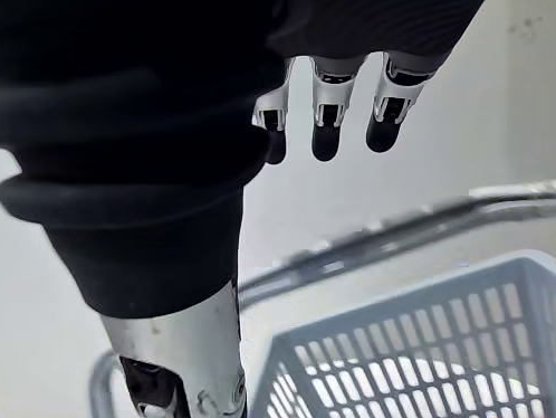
Compare pixel [146, 348] with the metal handle near [442, 224]: which one is closer to the camera?
1. pixel [146, 348]
2. the metal handle near [442, 224]
-> 1. pixel [146, 348]
Compare pixel [547, 368] with pixel [115, 322]: which one is closer to the camera?
1. pixel [547, 368]
2. pixel [115, 322]
-> 2. pixel [115, 322]
Compare pixel [246, 245] with pixel [85, 248]: which one is closer to the camera?
1. pixel [85, 248]
2. pixel [246, 245]
-> 1. pixel [85, 248]
